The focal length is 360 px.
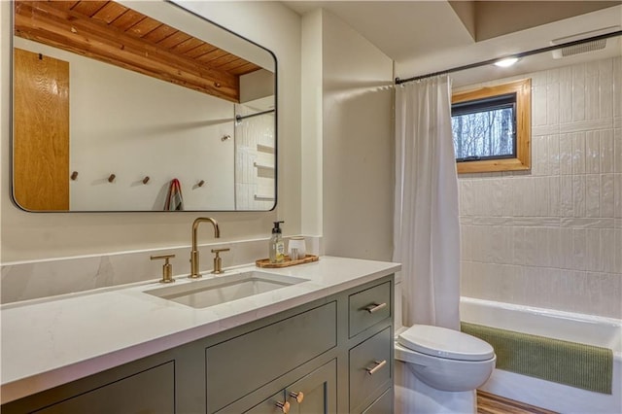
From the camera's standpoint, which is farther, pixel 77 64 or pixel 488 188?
pixel 488 188

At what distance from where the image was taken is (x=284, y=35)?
5.89ft

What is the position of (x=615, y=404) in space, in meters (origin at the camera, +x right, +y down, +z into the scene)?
(1.64, 1.07, 1.93)

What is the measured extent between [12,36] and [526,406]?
2.94m

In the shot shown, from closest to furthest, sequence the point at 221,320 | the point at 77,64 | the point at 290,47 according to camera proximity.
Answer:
the point at 221,320, the point at 77,64, the point at 290,47

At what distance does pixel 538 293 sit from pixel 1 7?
10.7 ft

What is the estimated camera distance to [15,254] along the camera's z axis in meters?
0.98

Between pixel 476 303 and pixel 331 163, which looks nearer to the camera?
pixel 331 163

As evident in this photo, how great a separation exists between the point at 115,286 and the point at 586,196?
288cm

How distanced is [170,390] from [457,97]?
2990 mm

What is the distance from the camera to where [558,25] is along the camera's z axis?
189 cm

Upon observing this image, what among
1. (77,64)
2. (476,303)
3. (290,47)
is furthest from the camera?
(476,303)

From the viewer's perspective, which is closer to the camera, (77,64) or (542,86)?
(77,64)

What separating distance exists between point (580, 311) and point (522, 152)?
120cm

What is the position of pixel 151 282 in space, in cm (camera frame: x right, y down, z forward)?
(-55, 26, 123)

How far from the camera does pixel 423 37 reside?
6.82ft

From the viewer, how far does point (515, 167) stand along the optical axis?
2.73 metres

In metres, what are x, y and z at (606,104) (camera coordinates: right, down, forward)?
(2.00, -0.69, 2.41)

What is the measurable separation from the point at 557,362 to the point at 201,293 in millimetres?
2105

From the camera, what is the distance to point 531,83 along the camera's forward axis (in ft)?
8.73

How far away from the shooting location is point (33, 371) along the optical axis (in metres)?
0.56

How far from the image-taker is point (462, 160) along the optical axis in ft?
9.84

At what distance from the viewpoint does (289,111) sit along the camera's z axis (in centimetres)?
181
